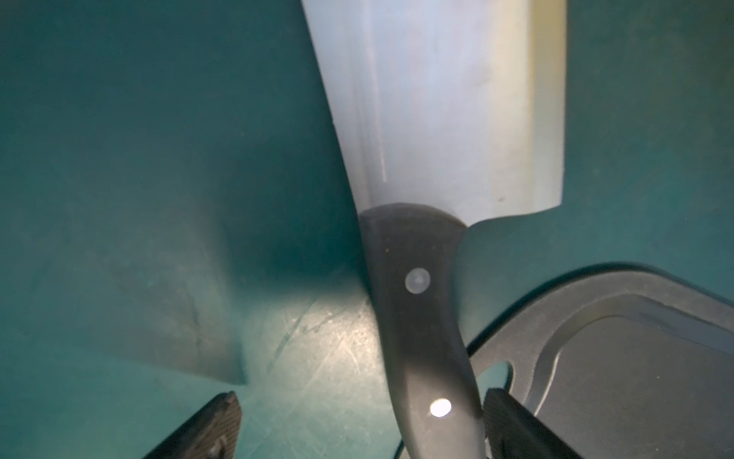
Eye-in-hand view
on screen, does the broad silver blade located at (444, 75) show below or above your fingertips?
above
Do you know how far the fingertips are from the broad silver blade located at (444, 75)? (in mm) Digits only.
101
